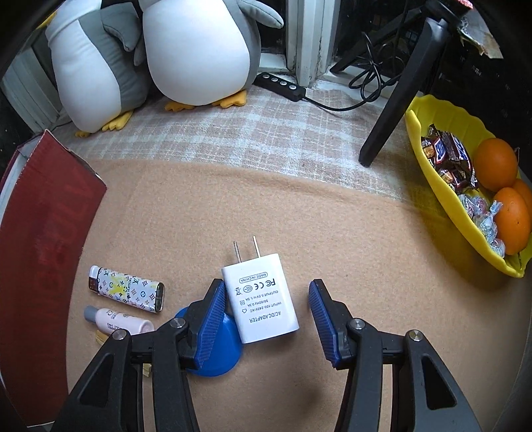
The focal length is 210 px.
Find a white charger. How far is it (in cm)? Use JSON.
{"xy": [255, 284], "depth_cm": 11.0}
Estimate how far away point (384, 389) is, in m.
0.100
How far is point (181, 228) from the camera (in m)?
0.148
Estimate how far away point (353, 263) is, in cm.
13.4
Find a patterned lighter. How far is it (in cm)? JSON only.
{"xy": [132, 290], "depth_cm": 12.1}
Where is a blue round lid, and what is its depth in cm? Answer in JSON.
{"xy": [226, 351], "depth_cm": 10.6}
